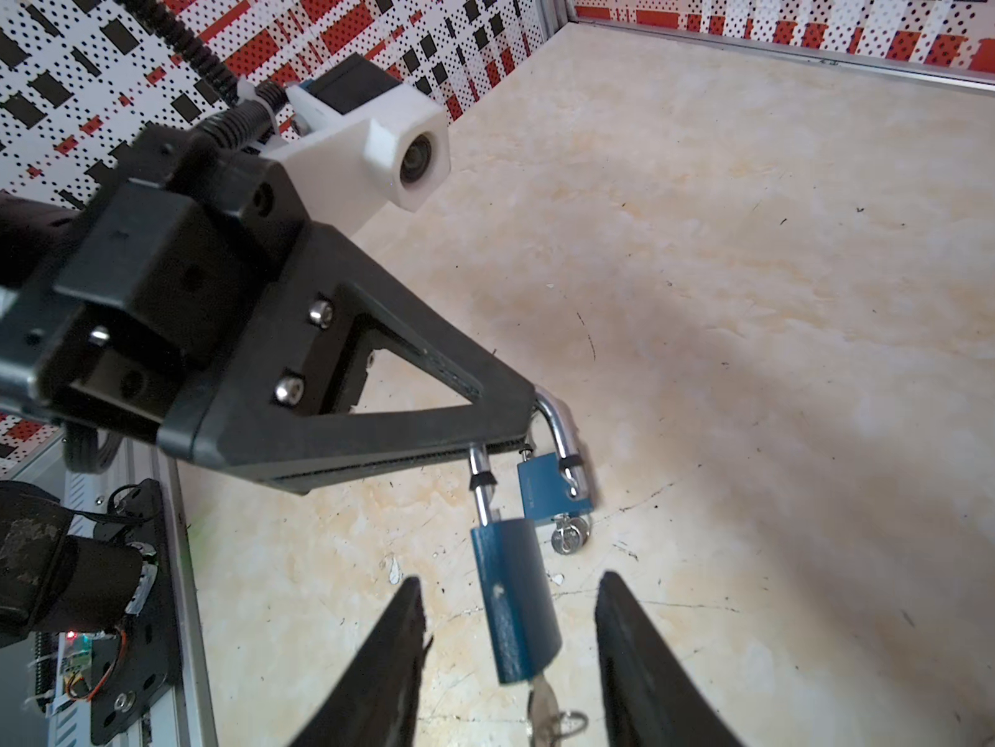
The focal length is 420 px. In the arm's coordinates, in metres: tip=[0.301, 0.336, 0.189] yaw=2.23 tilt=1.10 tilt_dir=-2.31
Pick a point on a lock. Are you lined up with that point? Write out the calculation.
Lock: pixel (514, 601)
Going straight down, the gripper lands at: (509, 608)
Error right in the image ≈ 0.001 m
Error up in the image ≈ 0.001 m
Image right, in the arm's axes = (cos(yaw), sin(yaw)) = (cos(2.23), sin(2.23)) = (-0.612, 0.790)
Image up, in the arm's axes = (-sin(yaw), cos(yaw)) = (-0.790, -0.612)
Move = error right × image right + error up × image up = 0.001 × (-0.612, 0.790) + 0.001 × (-0.790, -0.612) = (-0.001, 0.000) m
New position = tip + move = (0.301, 0.336) + (-0.001, 0.000) = (0.300, 0.336) m
Distance to move = √((-0.001)² + 0.000²) = 0.001 m
Lined up (within 0.02 m)? 0.001 < 0.02, so yes
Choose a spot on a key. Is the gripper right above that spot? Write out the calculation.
Key: pixel (545, 708)
Going straight down, the gripper lands at: (509, 608)
Error right in the image ≈ 0.007 m
Error up in the image ≈ -0.018 m
Image right, in the arm's axes = (cos(yaw), sin(yaw)) = (cos(2.23), sin(2.23)) = (-0.612, 0.790)
Image up, in the arm's axes = (-sin(yaw), cos(yaw)) = (-0.790, -0.612)
Move = error right × image right + error up × image up = 0.007 × (-0.612, 0.790) + (-0.018) × (-0.790, -0.612) = (0.010, 0.017) m
New position = tip + move = (0.301, 0.336) + (0.010, 0.017) = (0.311, 0.353) m
Distance to move = √(0.010² + 0.017²) = 0.01972 m
Lined up (within 0.02 m)? 0.01972 < 0.02, so yes
